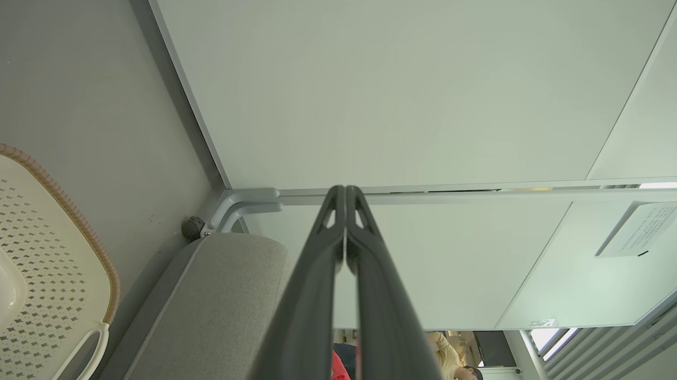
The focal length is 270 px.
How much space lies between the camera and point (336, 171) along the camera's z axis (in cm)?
84.8

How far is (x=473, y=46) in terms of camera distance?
592 mm

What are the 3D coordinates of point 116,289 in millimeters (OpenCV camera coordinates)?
(-331, 150, 392)

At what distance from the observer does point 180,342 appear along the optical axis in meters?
0.48

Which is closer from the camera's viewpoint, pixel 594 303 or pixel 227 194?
pixel 227 194

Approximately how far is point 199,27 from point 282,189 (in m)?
0.50

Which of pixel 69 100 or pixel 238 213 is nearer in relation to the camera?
pixel 69 100

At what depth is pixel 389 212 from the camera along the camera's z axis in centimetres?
94.6

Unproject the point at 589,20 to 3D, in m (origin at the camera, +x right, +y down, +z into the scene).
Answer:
(0.543, -0.367, 0.538)

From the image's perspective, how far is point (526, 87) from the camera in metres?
0.65

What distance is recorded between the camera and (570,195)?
846 millimetres

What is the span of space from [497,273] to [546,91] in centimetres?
80.0

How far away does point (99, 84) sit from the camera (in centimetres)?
51.5

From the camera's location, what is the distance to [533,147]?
0.75 m

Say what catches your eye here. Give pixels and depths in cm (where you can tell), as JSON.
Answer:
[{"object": "basket", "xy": [52, 254], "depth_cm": 36.5}, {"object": "person", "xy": [450, 363]}]

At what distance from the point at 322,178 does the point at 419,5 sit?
0.53 meters

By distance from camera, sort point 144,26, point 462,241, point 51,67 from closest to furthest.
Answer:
point 51,67 → point 144,26 → point 462,241

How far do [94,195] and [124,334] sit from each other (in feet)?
0.93
